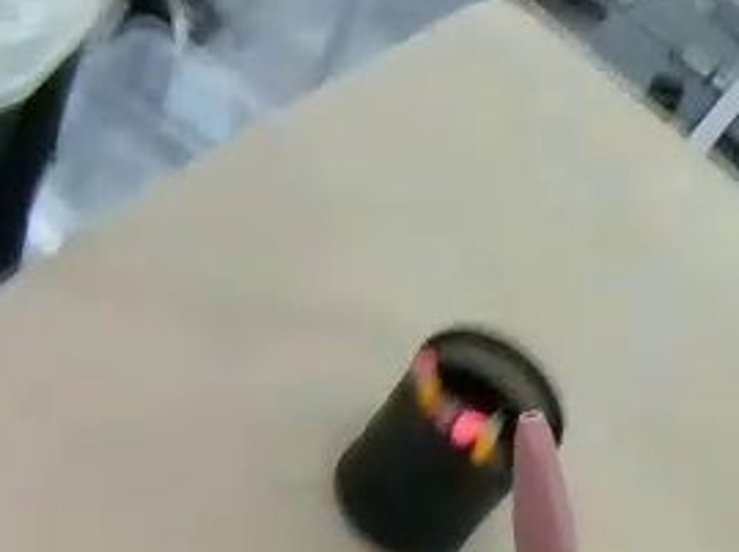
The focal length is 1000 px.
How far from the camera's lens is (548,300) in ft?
2.278

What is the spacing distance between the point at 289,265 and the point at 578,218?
0.272 metres

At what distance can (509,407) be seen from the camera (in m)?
0.501

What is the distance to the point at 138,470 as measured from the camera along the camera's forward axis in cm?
48.0

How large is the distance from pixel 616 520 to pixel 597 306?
18.4 cm

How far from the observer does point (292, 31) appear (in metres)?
2.679

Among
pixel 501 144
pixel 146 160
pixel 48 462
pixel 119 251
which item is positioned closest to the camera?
pixel 48 462

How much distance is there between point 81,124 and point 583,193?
136.3 cm

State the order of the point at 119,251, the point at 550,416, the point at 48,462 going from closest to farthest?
the point at 48,462 → the point at 550,416 → the point at 119,251

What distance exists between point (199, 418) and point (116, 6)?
5.577 ft

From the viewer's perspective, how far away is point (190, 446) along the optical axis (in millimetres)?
502

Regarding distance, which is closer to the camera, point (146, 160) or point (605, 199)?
point (605, 199)

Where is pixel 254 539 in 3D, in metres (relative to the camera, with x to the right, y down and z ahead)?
(-0.059, 0.128, 0.481)

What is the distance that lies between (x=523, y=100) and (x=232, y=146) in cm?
30.3

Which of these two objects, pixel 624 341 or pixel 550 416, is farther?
pixel 624 341

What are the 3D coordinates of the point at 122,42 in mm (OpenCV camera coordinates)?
(-515, -477, 1982)

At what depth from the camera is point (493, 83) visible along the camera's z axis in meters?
0.854

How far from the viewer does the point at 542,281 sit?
2.322ft

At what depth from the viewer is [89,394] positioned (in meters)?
0.496

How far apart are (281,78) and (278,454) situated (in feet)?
6.893

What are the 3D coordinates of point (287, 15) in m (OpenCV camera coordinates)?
(-0.241, -0.719, 2.709)

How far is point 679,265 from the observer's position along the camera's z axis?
799 mm

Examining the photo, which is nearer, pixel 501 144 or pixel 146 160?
pixel 501 144
